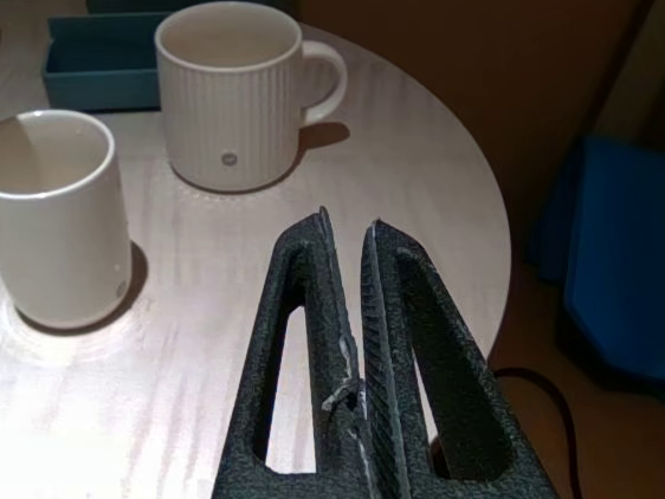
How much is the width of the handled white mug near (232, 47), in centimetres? About 12.1 cm across.
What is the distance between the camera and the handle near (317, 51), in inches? Maybe 18.8 in.
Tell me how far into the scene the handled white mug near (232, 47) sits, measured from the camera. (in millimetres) Maybe 507 mm.
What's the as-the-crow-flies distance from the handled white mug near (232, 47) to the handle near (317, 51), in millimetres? Estimated: 64 mm.
